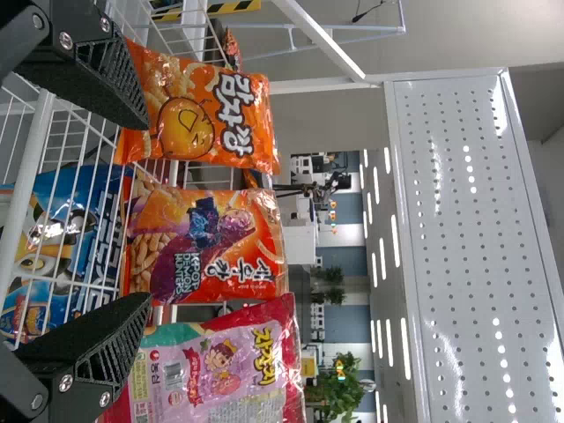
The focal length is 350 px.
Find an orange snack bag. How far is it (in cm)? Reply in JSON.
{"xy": [200, 246], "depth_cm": 43.4}
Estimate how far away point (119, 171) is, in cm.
48.8
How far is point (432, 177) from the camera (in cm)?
49.6
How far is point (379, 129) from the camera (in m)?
2.230
